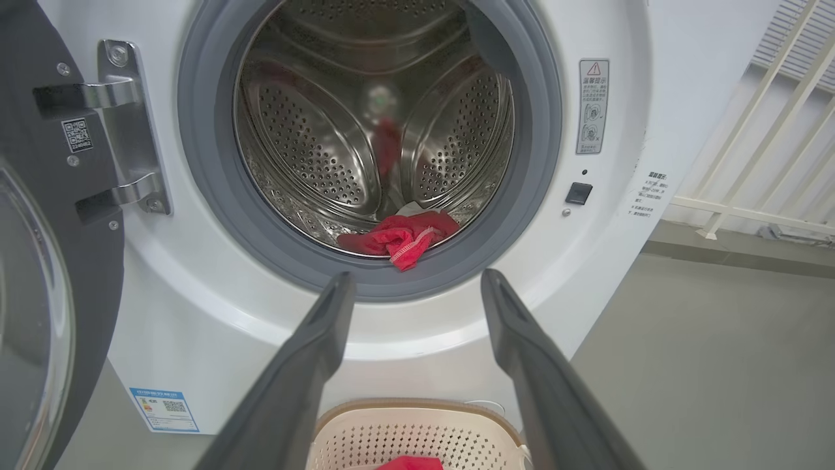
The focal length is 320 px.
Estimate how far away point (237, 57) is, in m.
0.25
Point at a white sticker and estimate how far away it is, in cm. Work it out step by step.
Position in the image: (592, 66)
Opposite edges: (591, 153), (594, 59)
Span in pixels = sqrt((594 - 591)^2 + (153 - 59)^2) = 94 px
True span: about 8.2 cm
Depth = focal length * true span / span in pixels = 320 * 8.2 / 94 = 27.9 cm
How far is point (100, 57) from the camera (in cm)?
22.3
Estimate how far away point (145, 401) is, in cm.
42.5
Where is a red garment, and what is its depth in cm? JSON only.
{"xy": [404, 235], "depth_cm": 42.3}
